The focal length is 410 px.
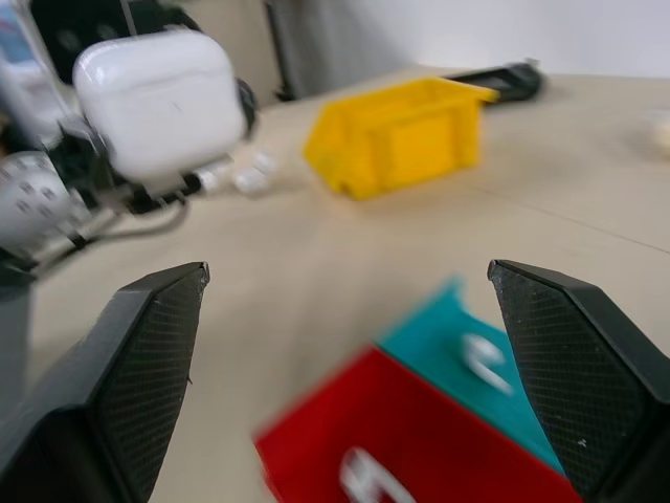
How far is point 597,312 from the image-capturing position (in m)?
0.069

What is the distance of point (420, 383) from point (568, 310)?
0.122 metres

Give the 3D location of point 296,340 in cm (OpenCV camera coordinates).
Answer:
(-2.1, 5.8, 27.2)

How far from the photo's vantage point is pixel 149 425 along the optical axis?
6.8 cm

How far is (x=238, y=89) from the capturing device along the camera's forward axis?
0.145m

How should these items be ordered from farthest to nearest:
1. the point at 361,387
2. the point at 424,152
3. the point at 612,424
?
the point at 424,152, the point at 361,387, the point at 612,424

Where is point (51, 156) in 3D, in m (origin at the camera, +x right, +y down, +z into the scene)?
(-0.117, -0.040, 0.172)

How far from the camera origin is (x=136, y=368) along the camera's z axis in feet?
0.212

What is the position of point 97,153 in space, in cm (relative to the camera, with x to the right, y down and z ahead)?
(-8.2, -3.5, 14.5)

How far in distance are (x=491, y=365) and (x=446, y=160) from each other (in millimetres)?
266

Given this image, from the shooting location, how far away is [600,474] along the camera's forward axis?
0.210 feet

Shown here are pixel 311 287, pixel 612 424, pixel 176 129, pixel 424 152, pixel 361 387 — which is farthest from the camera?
pixel 424 152

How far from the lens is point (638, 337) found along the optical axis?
6.4cm

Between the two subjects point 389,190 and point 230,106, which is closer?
point 230,106

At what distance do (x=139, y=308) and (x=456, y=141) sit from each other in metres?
0.405

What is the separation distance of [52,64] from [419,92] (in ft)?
1.349

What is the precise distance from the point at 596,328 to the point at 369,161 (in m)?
0.348

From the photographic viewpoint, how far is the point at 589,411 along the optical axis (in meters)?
0.067

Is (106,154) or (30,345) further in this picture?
(30,345)

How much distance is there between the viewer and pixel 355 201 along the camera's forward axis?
426 mm

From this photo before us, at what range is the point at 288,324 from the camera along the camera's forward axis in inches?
11.29

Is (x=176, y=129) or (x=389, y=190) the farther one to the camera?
(x=389, y=190)

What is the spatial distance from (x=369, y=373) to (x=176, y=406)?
0.421 feet
